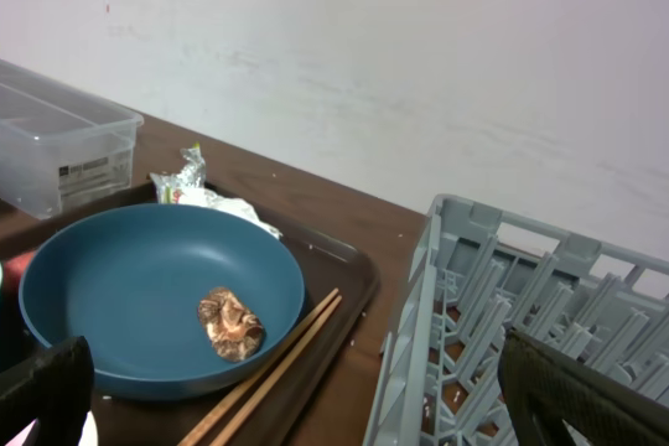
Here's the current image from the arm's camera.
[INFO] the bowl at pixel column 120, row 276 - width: 189 mm
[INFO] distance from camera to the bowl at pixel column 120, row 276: 347 mm
